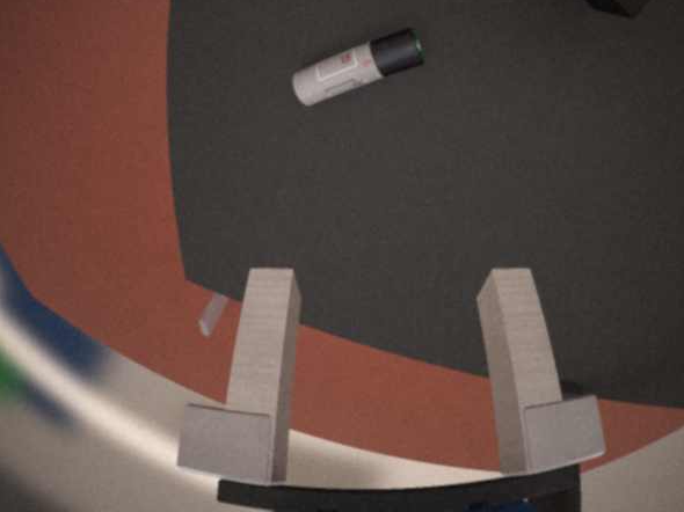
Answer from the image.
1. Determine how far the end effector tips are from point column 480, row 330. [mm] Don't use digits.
two hundred forty millimetres
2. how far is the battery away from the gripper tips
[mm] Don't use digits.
one hundred fifteen millimetres
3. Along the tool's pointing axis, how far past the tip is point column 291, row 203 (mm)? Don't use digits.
one hundred twenty-three millimetres
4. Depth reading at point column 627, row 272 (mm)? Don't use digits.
two hundred thirty-three millimetres
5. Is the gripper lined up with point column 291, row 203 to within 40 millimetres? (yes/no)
no
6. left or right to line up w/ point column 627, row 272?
right
